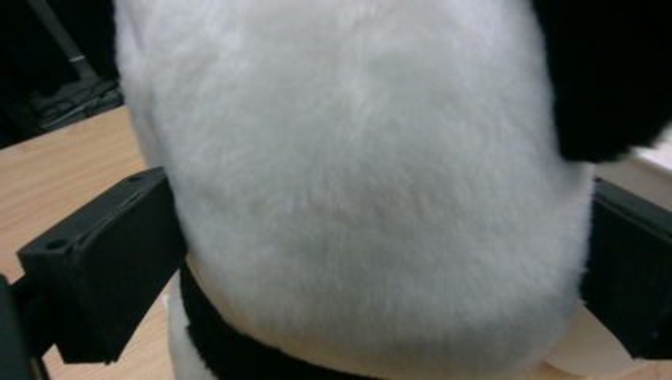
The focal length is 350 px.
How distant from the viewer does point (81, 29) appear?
1.634 meters

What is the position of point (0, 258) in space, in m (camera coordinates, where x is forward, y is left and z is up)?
(0.269, 0.264, -0.054)

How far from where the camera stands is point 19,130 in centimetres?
128.7

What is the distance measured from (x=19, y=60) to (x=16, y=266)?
77.19 inches

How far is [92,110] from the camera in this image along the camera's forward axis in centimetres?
161.8

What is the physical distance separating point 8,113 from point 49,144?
1.270m

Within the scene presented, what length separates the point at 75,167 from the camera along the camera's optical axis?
338 millimetres

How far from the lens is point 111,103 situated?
1.639 m

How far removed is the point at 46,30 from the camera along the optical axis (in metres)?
1.653

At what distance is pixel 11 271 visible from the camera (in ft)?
0.854

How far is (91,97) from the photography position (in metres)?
1.690

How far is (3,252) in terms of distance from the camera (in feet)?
0.898

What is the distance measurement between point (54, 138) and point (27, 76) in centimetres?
182.2

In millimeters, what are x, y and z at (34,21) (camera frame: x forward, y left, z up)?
(1605, 1417, 794)

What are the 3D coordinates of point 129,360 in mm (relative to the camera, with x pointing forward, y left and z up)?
(209, 127, -104)
